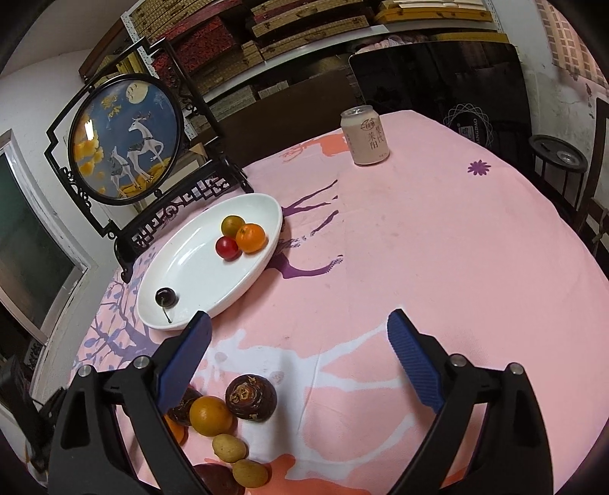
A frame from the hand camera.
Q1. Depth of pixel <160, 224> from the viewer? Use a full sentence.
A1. In this image, the depth of pixel <160, 224> is roughly 50.2 centimeters.

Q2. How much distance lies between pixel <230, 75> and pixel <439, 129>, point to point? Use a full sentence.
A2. Measured in 3D, the distance from pixel <230, 75> to pixel <439, 129> is 101.4 centimeters.

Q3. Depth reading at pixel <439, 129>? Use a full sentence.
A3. Looking through the camera, pixel <439, 129> is about 34.2 centimeters away.

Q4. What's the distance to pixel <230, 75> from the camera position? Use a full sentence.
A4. The camera sees pixel <230, 75> at a depth of 87.2 centimeters.

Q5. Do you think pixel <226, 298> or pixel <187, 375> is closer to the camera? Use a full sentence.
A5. Of pixel <187, 375> and pixel <226, 298>, the one nearer the lens is pixel <187, 375>.

